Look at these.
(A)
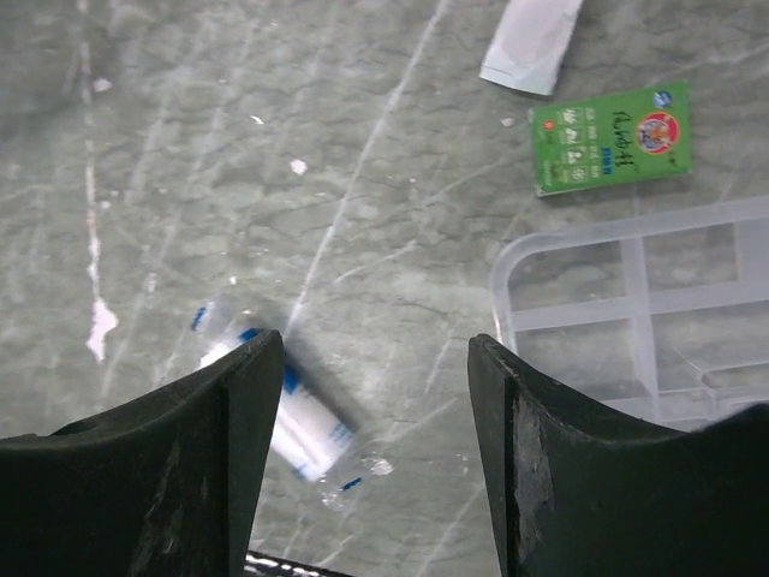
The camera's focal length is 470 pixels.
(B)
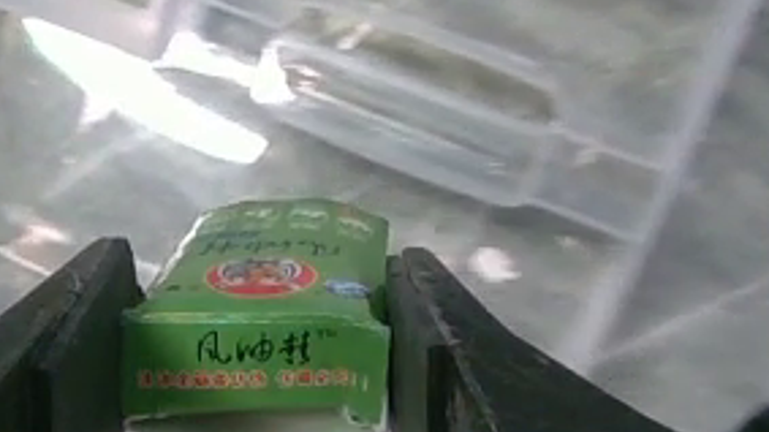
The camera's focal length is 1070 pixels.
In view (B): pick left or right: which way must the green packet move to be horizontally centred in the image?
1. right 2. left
1.
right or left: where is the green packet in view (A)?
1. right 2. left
1.
